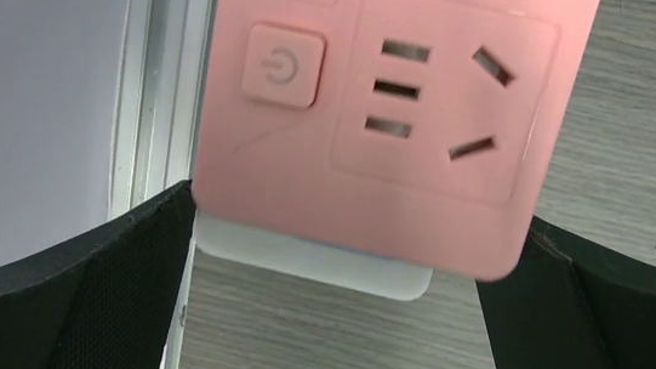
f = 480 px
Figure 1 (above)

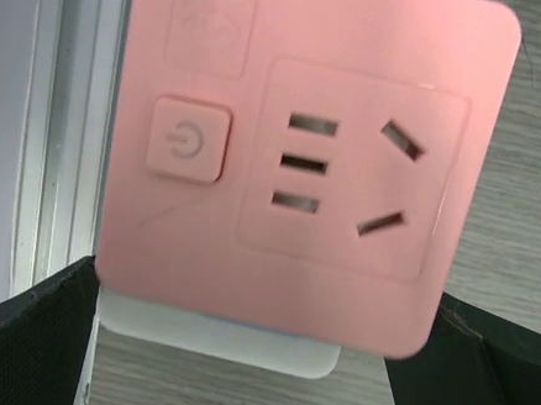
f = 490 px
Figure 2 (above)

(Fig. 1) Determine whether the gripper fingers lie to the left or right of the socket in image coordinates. left
